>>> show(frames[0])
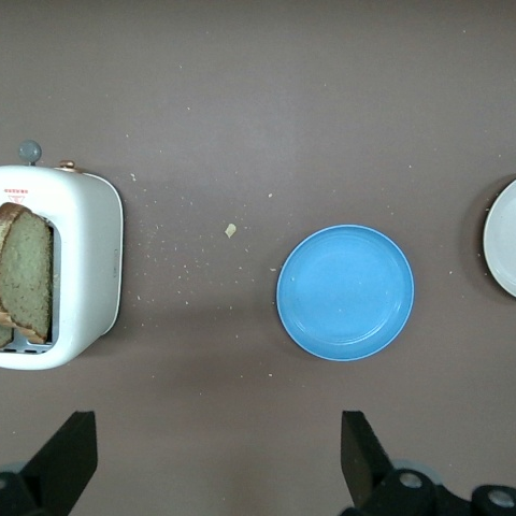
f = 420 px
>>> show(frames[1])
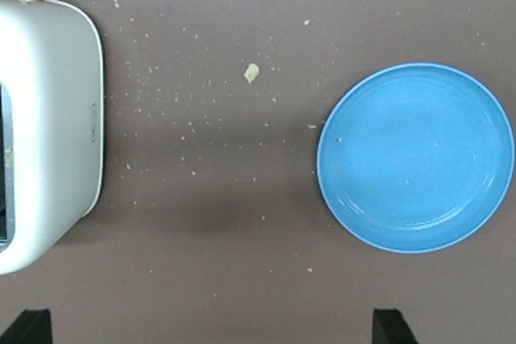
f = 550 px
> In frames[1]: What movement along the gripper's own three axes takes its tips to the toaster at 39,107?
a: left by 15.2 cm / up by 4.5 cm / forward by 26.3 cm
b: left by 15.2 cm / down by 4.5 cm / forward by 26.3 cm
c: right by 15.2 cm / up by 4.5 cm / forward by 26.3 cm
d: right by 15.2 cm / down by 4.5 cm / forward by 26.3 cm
a: left by 15.2 cm / up by 4.5 cm / forward by 26.3 cm
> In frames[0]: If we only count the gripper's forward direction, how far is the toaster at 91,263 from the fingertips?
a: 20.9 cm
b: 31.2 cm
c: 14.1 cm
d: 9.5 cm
b: 31.2 cm
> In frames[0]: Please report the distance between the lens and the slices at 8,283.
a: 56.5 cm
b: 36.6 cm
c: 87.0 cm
b: 36.6 cm
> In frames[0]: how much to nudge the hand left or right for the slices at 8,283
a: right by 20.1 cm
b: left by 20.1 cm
b: left by 20.1 cm
